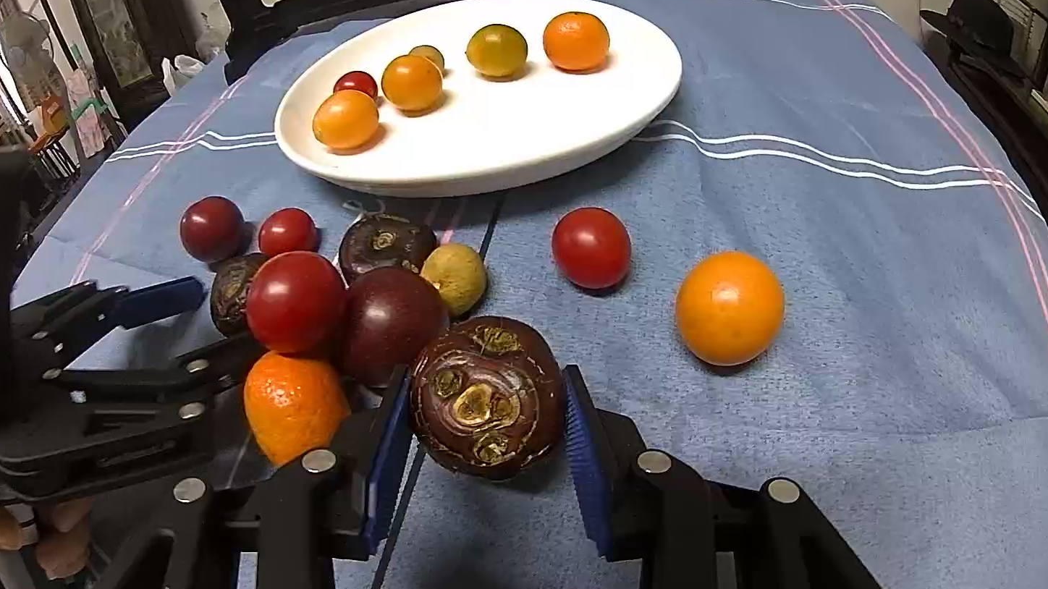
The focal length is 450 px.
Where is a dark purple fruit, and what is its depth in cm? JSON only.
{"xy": [393, 325], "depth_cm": 13.6}
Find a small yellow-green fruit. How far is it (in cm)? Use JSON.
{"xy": [454, 278], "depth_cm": 16.3}
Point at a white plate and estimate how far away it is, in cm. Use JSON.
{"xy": [558, 149], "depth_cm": 17.5}
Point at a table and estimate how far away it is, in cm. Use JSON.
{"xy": [847, 423], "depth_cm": 10.8}
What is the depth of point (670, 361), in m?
0.144
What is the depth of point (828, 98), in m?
0.224
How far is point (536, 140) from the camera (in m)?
0.233
